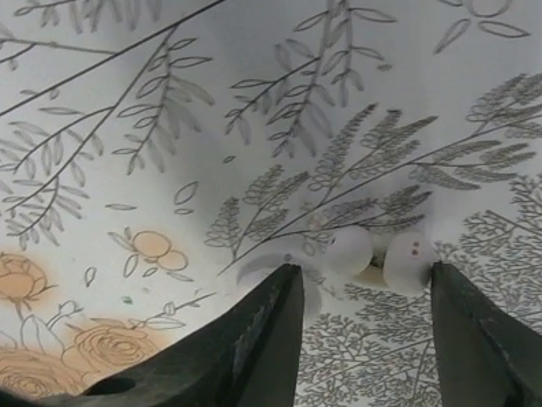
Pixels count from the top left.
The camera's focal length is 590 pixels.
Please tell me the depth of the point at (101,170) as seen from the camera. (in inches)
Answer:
Approximately 6.0in.
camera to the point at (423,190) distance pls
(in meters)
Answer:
0.143m.
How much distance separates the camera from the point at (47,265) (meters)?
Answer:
It's roughly 0.177m from the lens.
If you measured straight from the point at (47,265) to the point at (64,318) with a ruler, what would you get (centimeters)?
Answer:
It comes to 2.3cm.
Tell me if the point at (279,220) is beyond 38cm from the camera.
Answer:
no
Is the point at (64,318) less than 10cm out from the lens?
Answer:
no
